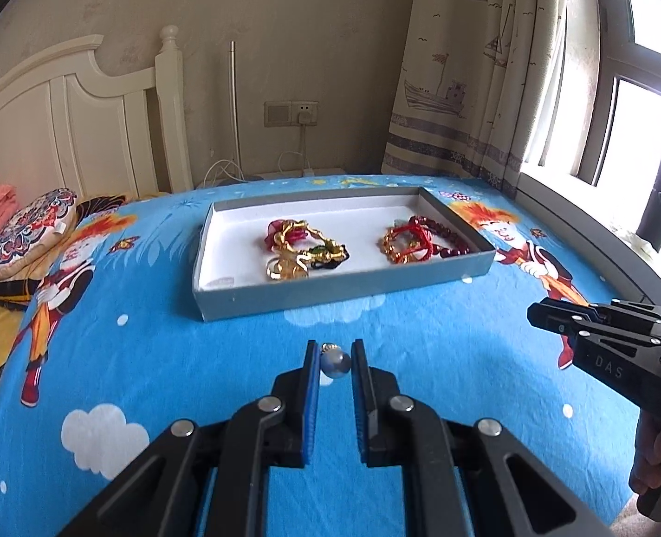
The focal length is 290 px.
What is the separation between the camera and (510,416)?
15.7cm

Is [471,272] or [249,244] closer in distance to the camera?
[471,272]

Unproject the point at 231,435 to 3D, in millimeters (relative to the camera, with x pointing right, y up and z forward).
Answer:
(-27, -44, 63)

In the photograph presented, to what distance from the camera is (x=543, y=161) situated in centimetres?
55.9

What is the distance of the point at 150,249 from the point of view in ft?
0.983

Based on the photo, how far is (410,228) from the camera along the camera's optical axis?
307mm

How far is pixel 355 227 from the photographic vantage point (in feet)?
1.139

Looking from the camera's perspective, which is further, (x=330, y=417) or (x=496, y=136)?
(x=496, y=136)

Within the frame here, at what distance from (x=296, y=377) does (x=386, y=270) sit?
0.157m

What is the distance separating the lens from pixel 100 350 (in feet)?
0.604

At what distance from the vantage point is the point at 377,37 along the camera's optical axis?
727 millimetres

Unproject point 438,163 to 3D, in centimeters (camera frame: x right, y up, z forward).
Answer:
(28.7, 28.2, 69.0)

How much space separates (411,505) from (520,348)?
22.2cm

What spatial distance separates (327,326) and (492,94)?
0.623m

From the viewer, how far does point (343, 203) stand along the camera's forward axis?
378mm

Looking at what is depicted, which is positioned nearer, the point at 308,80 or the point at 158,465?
the point at 158,465

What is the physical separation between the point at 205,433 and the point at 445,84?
80.2cm

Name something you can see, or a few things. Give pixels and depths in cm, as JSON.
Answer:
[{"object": "small round grey pearl earring", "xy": [334, 362], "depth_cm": 11.9}, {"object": "shallow grey cardboard box", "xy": [337, 294], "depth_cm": 24.0}, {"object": "blue cartoon-print bed sheet", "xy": [197, 345], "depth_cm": 20.1}]
